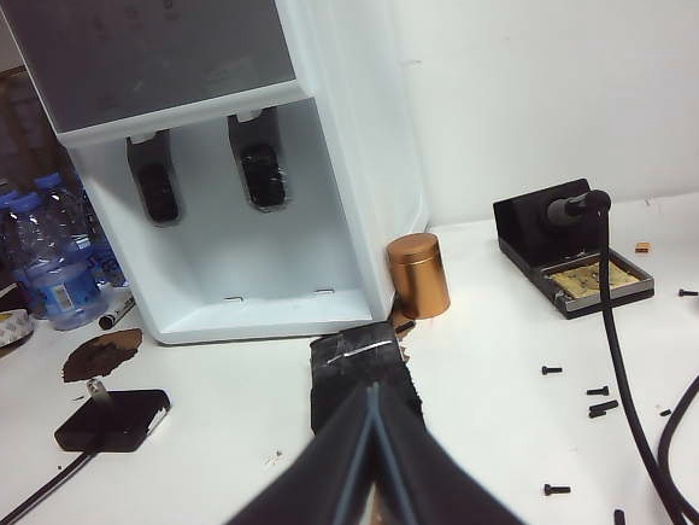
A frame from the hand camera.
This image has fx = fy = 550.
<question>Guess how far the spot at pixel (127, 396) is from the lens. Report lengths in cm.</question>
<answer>45.4cm from the camera.</answer>
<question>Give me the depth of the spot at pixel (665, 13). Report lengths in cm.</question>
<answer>Somewhere near 51.4cm.</answer>
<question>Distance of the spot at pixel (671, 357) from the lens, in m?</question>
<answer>Roughly 0.360m.</answer>
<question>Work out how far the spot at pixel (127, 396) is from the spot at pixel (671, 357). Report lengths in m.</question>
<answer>Close to 0.407m.</answer>
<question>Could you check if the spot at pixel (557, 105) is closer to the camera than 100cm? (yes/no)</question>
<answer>yes</answer>
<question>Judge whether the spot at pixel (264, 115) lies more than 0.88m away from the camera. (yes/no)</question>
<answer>no</answer>
